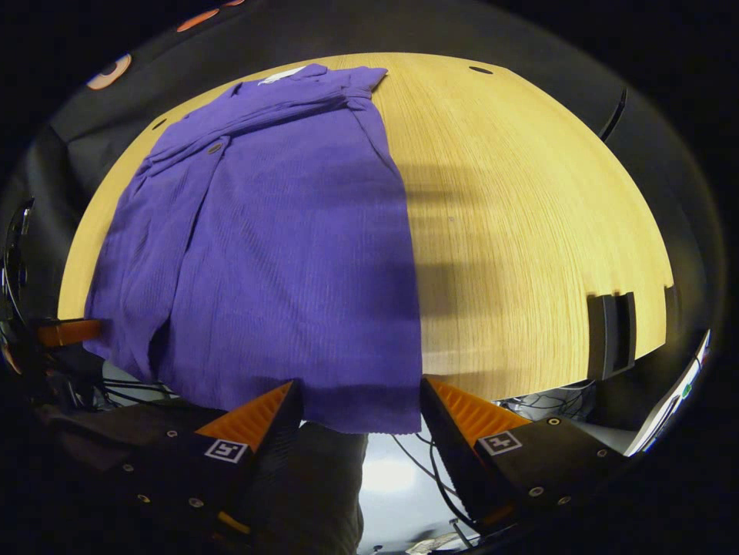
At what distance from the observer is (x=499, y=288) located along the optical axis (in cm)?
15.0

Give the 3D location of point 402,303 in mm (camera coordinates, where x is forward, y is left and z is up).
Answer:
(147, -20, -17)

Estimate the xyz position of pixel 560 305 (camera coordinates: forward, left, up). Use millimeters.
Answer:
(141, -142, -21)

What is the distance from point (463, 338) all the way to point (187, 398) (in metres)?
0.210

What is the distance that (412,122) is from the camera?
0.683ft

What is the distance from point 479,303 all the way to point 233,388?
17.6cm

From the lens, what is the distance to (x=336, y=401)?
13.3cm

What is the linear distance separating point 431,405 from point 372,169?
0.612ft

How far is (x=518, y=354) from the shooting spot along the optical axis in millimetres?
136

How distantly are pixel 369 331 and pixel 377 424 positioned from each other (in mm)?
69

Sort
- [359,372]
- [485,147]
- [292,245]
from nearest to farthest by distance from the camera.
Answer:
[359,372] → [292,245] → [485,147]

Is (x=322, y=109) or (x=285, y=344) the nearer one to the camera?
(x=285, y=344)

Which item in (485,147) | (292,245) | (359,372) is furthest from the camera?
(485,147)

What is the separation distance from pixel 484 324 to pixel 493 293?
0.024 meters

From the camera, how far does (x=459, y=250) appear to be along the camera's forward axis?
15.9cm

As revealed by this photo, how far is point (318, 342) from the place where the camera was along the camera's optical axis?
14.1 centimetres

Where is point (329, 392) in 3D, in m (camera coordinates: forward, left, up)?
(0.134, 0.023, -0.079)

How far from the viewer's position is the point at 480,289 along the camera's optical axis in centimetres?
15.1

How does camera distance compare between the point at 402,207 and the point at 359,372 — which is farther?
the point at 402,207

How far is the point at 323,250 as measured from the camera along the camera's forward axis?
158 mm

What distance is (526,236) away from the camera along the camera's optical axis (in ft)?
0.522

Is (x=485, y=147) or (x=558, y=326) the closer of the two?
(x=558, y=326)

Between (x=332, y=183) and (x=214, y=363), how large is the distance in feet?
0.569
